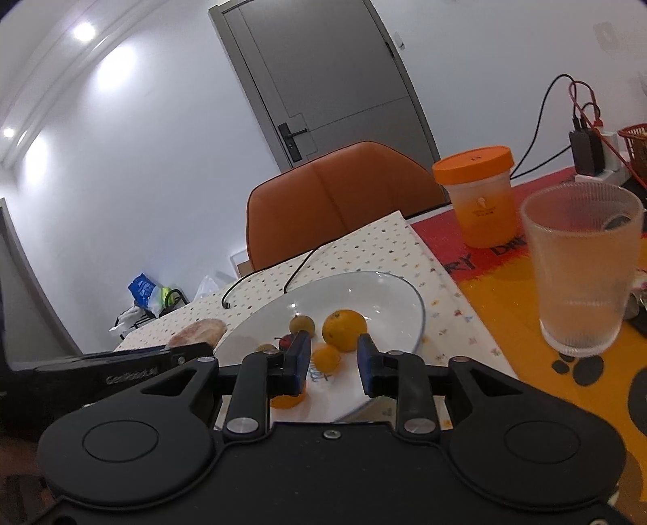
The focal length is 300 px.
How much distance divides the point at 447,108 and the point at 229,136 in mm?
1193

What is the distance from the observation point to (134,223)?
1752 mm

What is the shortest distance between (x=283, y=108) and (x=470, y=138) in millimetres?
1009

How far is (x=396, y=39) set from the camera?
1267 mm

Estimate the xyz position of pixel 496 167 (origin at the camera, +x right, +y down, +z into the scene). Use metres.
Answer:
(0.176, -0.108, 0.277)

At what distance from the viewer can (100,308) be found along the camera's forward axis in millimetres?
2004

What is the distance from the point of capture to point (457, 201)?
32.7cm

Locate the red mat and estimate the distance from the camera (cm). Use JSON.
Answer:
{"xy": [477, 259], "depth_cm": 32.1}

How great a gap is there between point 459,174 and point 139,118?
201.6 cm

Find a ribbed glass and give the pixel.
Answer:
[582, 270]

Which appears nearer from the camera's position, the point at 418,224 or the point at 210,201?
the point at 418,224

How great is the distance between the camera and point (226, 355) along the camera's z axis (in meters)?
0.28

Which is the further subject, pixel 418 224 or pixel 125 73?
pixel 125 73

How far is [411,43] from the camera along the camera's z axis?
3.753 ft

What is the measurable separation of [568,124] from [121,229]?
2.44 metres

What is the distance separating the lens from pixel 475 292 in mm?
271

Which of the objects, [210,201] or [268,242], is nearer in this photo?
[268,242]

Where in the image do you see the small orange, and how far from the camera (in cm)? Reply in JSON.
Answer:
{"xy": [326, 358], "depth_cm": 23.7}

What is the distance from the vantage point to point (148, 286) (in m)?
1.80

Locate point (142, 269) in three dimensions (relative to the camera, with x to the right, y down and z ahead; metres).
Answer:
(-1.367, 0.009, 1.877)

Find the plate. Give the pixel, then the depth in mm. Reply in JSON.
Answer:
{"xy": [396, 300], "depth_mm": 262}
